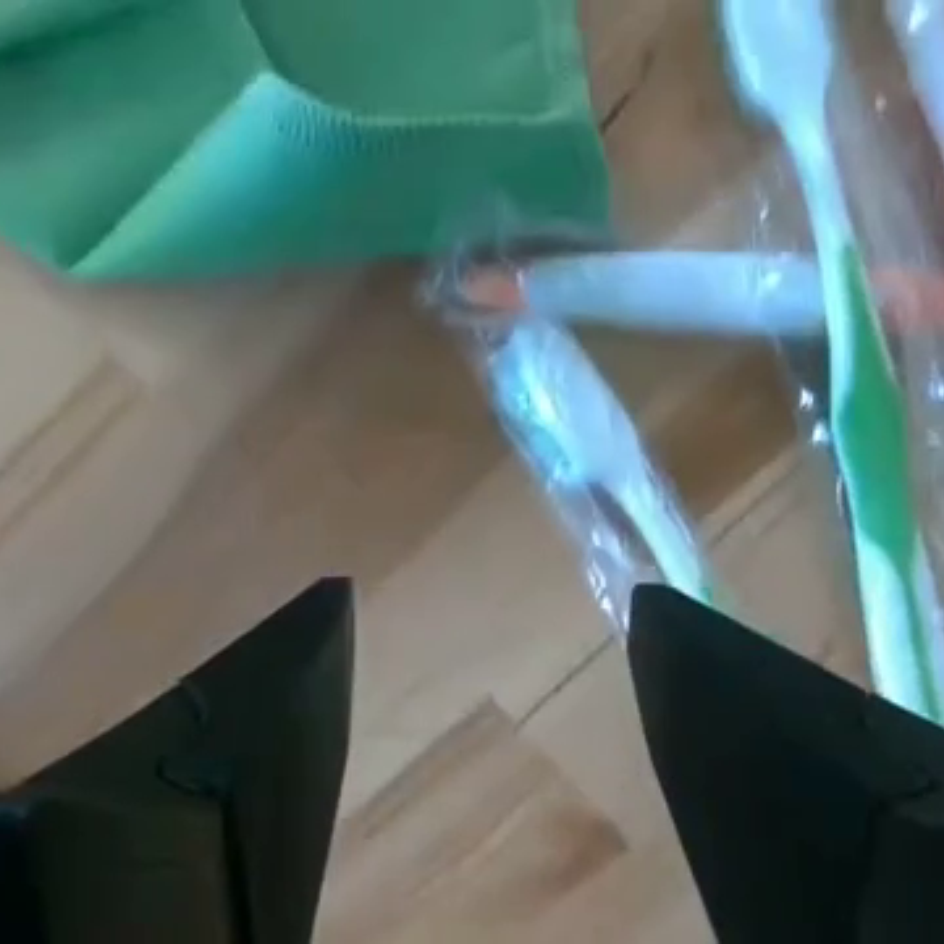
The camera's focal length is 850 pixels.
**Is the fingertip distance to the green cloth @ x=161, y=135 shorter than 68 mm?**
No

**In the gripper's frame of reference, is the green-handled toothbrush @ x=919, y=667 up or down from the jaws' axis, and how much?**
Down 31 mm

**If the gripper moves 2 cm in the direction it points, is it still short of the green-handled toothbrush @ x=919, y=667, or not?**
Yes

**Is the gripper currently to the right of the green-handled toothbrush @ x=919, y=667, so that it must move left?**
No

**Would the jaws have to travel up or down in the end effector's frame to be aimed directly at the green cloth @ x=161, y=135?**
Up

